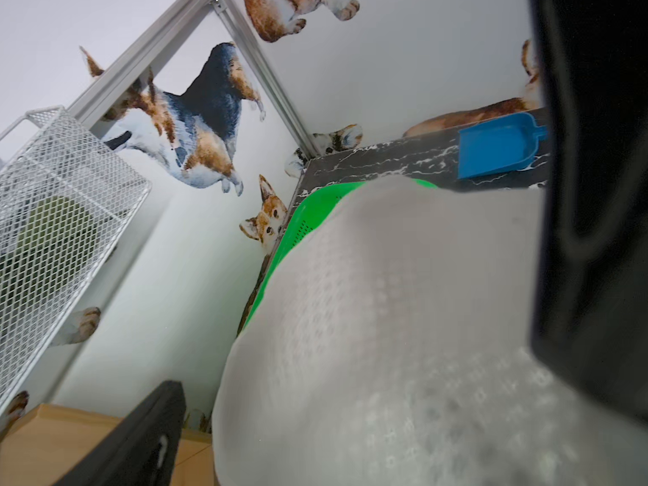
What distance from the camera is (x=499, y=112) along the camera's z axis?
2.051 feet

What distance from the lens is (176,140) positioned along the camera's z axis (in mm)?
479

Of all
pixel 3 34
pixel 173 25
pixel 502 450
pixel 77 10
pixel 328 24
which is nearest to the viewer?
pixel 502 450

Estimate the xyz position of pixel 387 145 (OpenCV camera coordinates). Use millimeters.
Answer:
(148, -217, 688)

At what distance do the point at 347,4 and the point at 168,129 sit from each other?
0.395 meters

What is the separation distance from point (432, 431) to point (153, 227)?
1.596 feet

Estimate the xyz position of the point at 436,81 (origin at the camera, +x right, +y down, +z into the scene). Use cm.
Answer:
(22.9, -31.3, 60.2)

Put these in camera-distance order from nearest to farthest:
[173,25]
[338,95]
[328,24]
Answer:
[173,25] < [328,24] < [338,95]

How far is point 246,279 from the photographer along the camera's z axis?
619mm

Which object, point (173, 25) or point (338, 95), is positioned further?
point (338, 95)

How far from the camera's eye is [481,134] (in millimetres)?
572

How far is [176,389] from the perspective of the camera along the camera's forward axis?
81 mm

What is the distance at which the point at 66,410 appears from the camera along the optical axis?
261mm

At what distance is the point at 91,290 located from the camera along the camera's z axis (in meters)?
0.369

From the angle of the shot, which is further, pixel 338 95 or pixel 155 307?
pixel 338 95

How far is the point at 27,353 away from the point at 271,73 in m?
0.649

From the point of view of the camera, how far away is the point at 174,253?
0.476 m

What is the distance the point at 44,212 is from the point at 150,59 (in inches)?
11.58

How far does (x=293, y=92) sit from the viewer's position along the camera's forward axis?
694 mm

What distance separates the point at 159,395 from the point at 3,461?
14.80 inches

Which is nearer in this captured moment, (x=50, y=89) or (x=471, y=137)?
(x=50, y=89)

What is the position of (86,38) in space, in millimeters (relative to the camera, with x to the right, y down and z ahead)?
(-331, -267, 359)

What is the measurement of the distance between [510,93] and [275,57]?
49.5 centimetres
